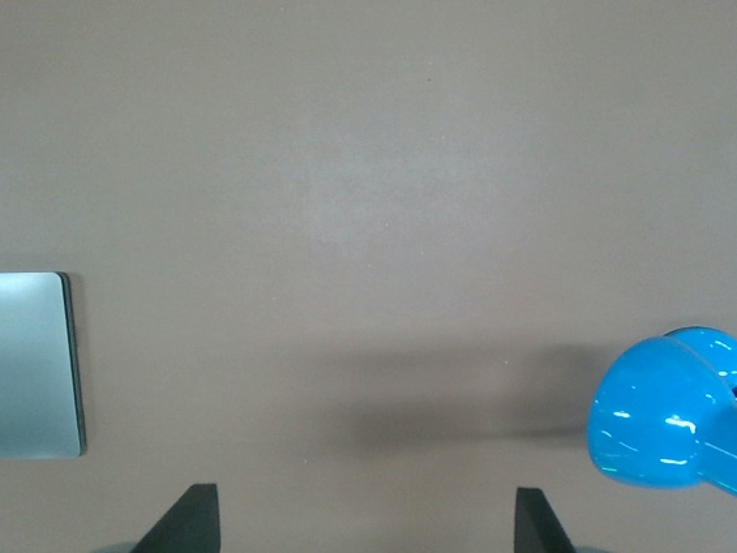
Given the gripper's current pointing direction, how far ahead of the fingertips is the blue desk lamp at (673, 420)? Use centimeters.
16.8 cm
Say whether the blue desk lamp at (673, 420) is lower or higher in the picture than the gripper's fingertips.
higher
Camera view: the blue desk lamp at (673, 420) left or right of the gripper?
right
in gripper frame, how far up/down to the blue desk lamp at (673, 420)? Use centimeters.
3.1 cm down
